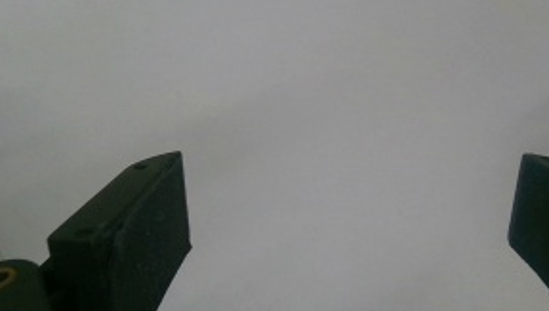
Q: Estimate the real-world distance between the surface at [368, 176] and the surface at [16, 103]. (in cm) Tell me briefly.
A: 19 centimeters or so.
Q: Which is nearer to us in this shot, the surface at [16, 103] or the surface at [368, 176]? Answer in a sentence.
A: I'd say the surface at [16, 103].
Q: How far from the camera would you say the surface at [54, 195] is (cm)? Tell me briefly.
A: Roughly 19 centimeters.
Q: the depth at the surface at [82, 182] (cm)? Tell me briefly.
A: 20 centimeters, roughly.
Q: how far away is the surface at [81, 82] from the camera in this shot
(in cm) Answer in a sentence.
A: It's roughly 22 centimeters from the lens.
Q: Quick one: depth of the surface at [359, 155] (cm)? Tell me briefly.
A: Roughly 26 centimeters.
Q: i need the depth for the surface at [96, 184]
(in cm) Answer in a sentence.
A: I'd estimate 20 centimeters.
